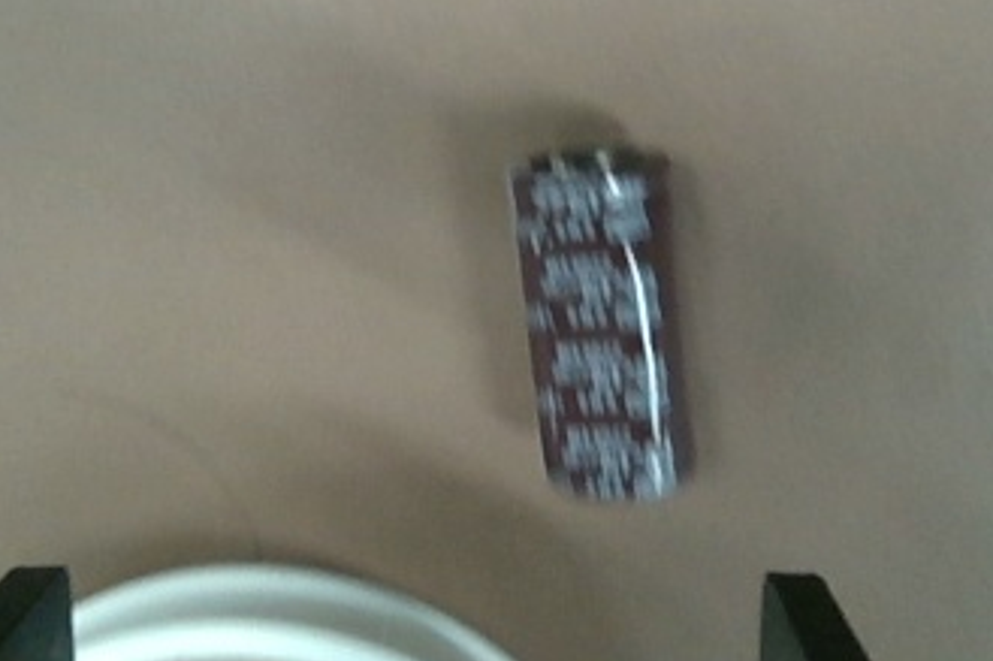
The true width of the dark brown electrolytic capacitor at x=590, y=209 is 26 mm.
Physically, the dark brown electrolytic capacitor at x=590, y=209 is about 63 mm in length.
